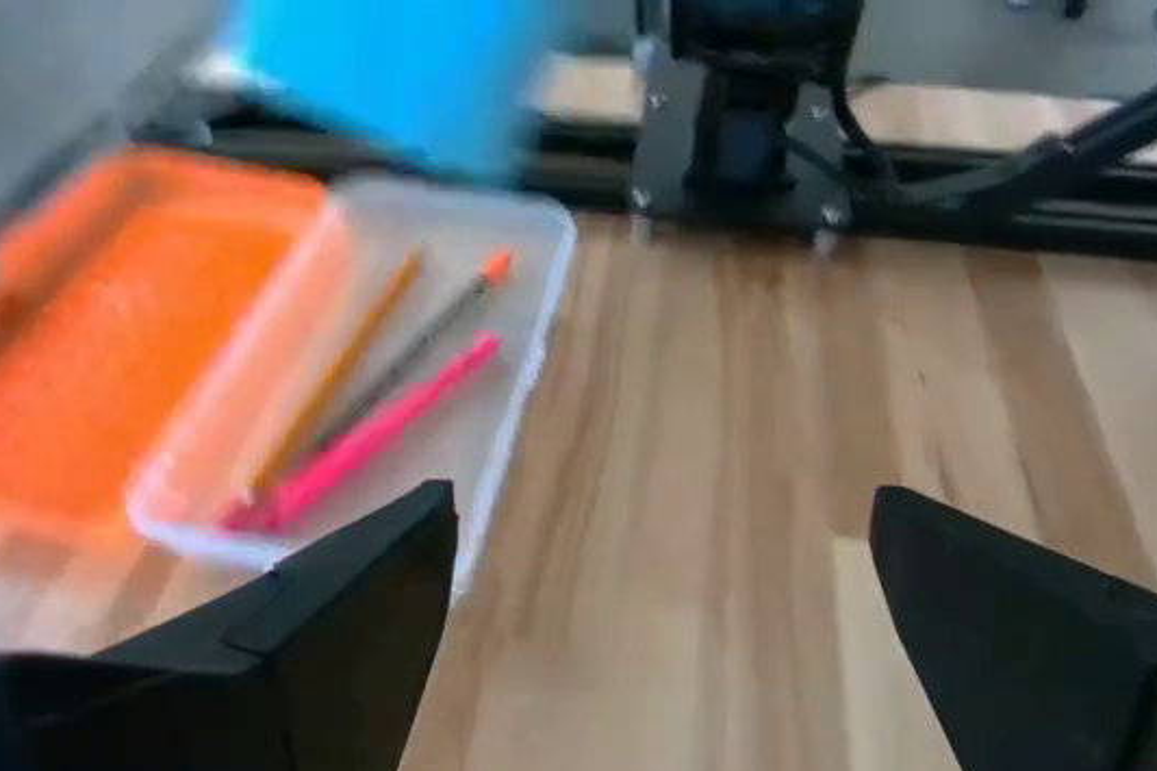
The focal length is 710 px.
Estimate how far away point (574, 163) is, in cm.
44.2
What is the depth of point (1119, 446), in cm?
32.7
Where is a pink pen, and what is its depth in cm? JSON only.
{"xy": [311, 485], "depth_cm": 29.9}
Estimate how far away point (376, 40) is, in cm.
18.0
